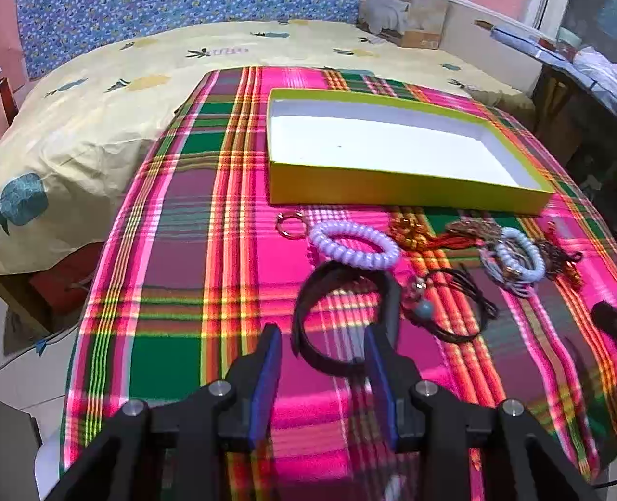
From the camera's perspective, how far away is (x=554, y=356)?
14.1 cm

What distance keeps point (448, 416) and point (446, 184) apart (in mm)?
180

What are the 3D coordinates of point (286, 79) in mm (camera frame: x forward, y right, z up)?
(379, -34, 249)

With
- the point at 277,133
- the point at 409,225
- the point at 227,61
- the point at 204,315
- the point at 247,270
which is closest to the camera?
the point at 204,315

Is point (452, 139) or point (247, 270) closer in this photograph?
point (247, 270)

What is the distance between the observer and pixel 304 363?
13.5 cm

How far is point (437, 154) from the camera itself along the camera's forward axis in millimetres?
281

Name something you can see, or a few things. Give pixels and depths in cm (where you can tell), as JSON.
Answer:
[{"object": "lilac coil bracelet", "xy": [354, 245]}, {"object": "yellow-green box", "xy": [403, 192], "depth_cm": 20.4}, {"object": "white coil bracelet", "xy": [516, 262]}, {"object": "black band", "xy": [345, 314]}, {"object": "carton", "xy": [405, 2]}, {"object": "pineapple-print sheet", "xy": [85, 117], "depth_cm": 41.1}]

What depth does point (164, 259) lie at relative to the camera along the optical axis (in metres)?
0.16

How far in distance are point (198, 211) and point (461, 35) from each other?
1.66 metres

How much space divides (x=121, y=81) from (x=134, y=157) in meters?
0.38

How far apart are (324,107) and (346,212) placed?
15.4 cm

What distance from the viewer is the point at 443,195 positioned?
0.21 m

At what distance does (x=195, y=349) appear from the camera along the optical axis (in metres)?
0.13

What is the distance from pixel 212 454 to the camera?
52 mm

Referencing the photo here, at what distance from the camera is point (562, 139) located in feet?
2.85

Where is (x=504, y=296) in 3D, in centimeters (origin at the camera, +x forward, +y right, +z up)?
(17.4, 13.7, -3.2)

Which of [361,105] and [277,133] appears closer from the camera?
[277,133]
